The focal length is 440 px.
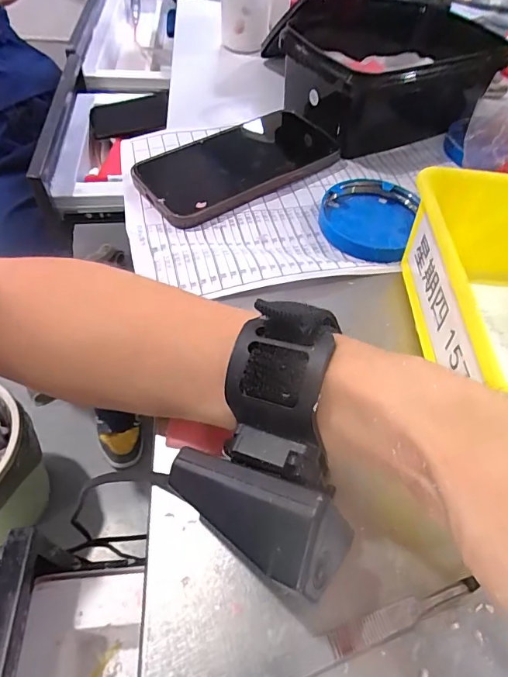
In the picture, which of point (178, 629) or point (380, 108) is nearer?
point (178, 629)

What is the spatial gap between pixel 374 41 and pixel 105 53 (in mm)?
653

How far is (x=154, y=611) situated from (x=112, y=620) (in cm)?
14.2

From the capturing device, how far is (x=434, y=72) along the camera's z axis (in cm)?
33.8

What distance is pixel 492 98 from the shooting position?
461mm

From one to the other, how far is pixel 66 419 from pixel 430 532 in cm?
108.3

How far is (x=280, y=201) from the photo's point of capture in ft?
1.109

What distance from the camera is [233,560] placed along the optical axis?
7.30 inches

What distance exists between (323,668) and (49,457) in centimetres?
101.3

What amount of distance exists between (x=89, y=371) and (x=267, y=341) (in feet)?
0.322

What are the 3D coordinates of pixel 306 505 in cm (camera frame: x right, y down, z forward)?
(1.7, 5.3, 14.2)

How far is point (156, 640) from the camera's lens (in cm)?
17.1

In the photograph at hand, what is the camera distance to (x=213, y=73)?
1.574 ft

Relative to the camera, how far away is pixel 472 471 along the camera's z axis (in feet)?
0.378

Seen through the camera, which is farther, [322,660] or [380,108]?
[380,108]

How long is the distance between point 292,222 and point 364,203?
2.47 inches

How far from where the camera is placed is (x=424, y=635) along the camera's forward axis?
0.560 ft

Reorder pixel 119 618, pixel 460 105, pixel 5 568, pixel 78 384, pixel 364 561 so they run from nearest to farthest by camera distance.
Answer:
pixel 364 561
pixel 78 384
pixel 5 568
pixel 119 618
pixel 460 105

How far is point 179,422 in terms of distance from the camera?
216 millimetres

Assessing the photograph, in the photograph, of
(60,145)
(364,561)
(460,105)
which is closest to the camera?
(364,561)

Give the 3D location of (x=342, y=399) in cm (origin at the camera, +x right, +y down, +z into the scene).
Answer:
(2.9, 2.0, 14.4)

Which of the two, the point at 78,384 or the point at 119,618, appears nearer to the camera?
the point at 78,384

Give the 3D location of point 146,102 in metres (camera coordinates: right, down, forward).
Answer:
(-0.166, -0.364, 0.675)
